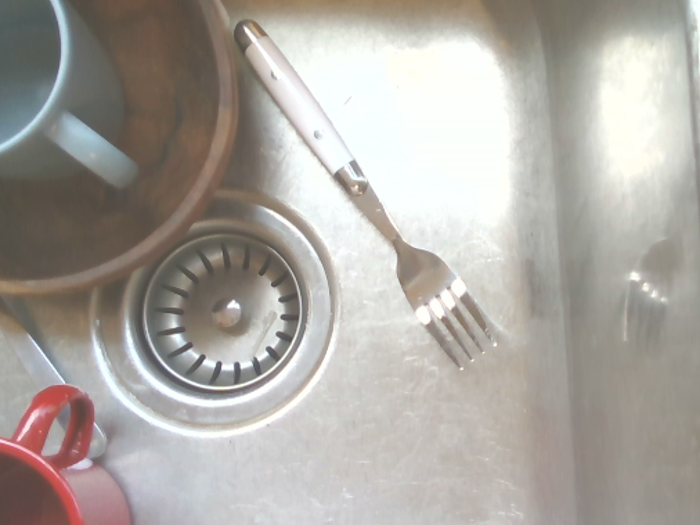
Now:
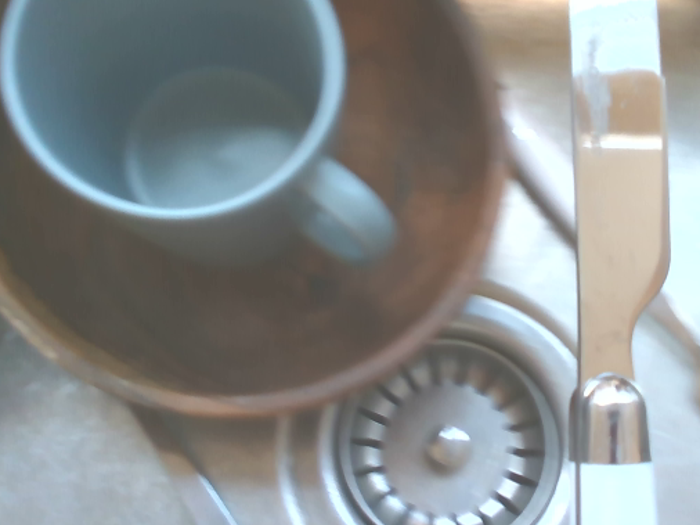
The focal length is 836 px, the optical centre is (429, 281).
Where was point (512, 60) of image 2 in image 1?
[276, 9]
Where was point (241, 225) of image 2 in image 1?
[19, 159]
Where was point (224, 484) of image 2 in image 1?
[51, 339]
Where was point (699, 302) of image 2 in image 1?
[404, 206]
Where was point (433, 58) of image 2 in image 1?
[189, 18]
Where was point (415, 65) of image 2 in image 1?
[179, 23]
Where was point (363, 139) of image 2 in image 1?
[147, 79]
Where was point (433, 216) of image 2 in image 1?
[199, 142]
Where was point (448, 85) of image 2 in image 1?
[201, 40]
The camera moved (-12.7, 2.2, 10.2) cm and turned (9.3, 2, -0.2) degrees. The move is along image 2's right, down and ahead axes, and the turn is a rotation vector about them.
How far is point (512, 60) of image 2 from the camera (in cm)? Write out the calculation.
Match in image 1: (276, 9)
Lens distortion: small
With the camera's turn undone = (276, 9) rotated by (-9.3, -2, 0.2) degrees = (253, 151)
Parallax in x = 253 - 512 = -259 px
Pixels from centre = 253 - 429 = -176 px
Depth = (focal length * move right - pixels from centre * move ahead) / parallax = (836 * (-12.7) - (-176) * 10.2) / (-259) = (-10617.2 - (-1795.2)) / (-259) = -8822 / (-259) = 34.1 cm
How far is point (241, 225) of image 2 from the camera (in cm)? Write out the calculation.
Match in image 1: (19, 159)
Lens distortion: small
With the camera's turn undone = (19, 159) rotated by (-9.3, -2, 0.2) degrees = (-13, 293)
Parallax in x = -13 - 241 = -254 px
Pixels from centre = -13 - 429 = -442 px
Depth = (focal length * move right - pixels from centre * move ahead) / parallax = (836 * (-12.7) - (-442) * 10.2) / (-254) = (-10617.2 - (-4508.4)) / (-254) = -6108.8 / (-254) = 24.1 cm
